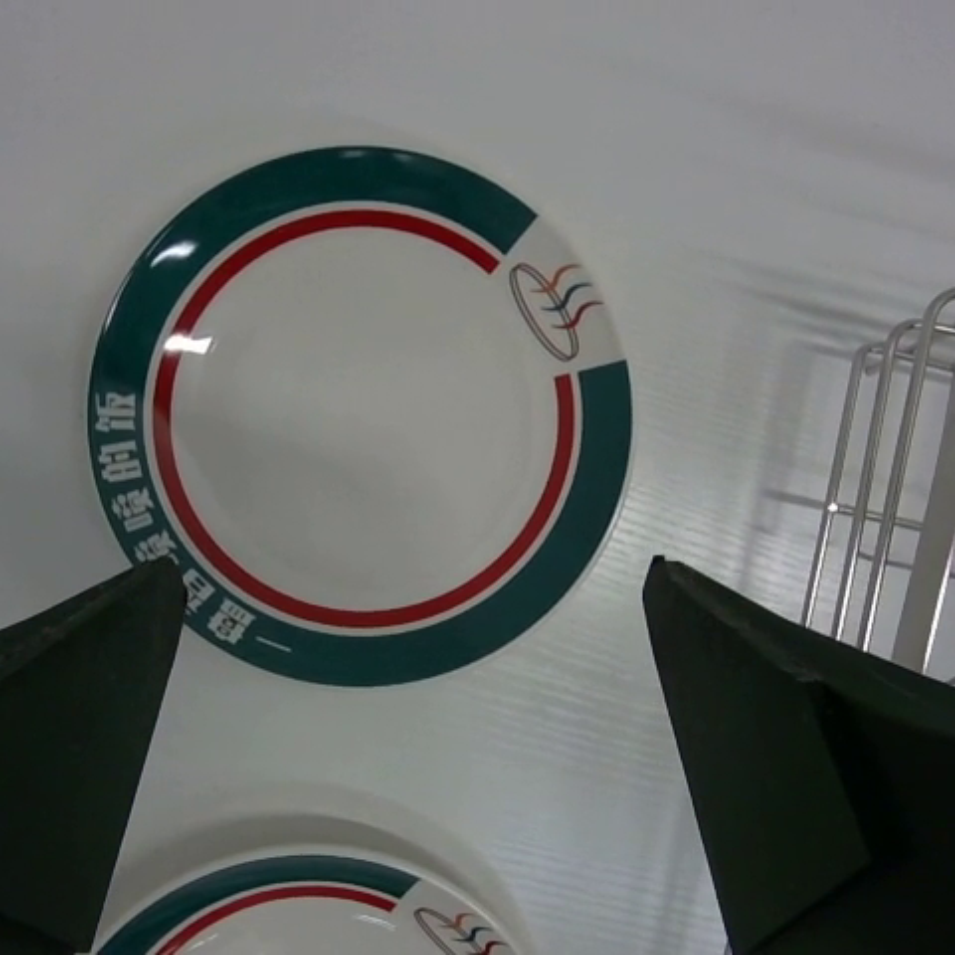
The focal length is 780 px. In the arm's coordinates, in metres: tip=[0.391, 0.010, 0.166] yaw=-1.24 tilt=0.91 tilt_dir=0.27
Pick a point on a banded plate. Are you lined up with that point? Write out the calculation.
Banded plate: at (361, 408)
Going straight down, the gripper lands at: (392, 542)
Gap right in the image ≈ -0.012 m
Gap up in the image ≈ 0.052 m
Image right, in the arm's axes = (cos(yaw), sin(yaw)) = (cos(-1.24), sin(-1.24)) = (0.325, -0.946)
Image up, in the arm's axes = (-sin(yaw), cos(yaw)) = (0.946, 0.325)
Move = gap right × image right + gap up × image up = -0.012 × (0.325, -0.946) + 0.052 × (0.946, 0.325) = (0.045, 0.028) m
Target = tip + move = (0.391, 0.010) + (0.045, 0.028) = (0.436, 0.038) m
Distance to move = √(0.045² + 0.028²) = 0.053 m
Lined up (within 0.02 m)? 0.053 ≥ 0.02, so no
